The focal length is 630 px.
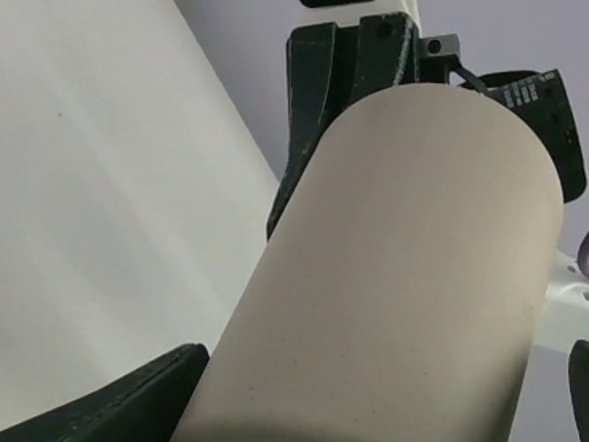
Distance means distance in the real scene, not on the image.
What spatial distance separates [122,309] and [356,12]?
0.347 m

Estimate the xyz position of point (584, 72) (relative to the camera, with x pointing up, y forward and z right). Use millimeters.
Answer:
(180, 729, 349)

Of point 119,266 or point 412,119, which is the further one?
point 119,266

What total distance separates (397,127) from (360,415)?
8.3 cm

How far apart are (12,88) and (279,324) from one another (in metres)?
0.523

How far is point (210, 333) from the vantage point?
0.614m

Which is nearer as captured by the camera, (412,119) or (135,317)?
(412,119)

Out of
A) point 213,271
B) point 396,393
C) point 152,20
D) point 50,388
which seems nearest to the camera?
point 396,393

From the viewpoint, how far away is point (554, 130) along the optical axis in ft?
1.019

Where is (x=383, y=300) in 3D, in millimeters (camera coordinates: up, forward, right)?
(-14, 113, 16)

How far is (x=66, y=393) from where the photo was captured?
46.4cm

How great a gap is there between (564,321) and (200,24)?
0.707 m

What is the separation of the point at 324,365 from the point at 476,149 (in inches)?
2.92

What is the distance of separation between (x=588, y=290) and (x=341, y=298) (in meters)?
0.317

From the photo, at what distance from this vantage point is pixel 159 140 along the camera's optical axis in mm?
695

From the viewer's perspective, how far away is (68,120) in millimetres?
602

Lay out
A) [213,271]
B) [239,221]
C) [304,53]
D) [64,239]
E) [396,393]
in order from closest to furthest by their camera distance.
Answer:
[396,393] → [304,53] → [64,239] → [213,271] → [239,221]

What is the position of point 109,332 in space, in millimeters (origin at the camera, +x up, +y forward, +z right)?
(-90, 520, -147)

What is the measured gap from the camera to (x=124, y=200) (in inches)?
23.92

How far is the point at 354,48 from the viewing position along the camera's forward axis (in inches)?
10.59

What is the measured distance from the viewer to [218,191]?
739 millimetres

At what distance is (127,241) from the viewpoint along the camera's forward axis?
0.586m
